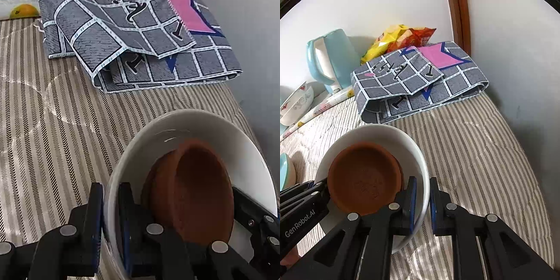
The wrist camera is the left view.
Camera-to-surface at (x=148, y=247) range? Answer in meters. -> around 0.074 metres
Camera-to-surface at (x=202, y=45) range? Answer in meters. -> around 0.274 metres
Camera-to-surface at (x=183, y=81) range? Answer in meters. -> around 0.267 metres
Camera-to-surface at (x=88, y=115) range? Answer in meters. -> around 0.192 metres
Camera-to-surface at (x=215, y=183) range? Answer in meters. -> around 0.133 metres
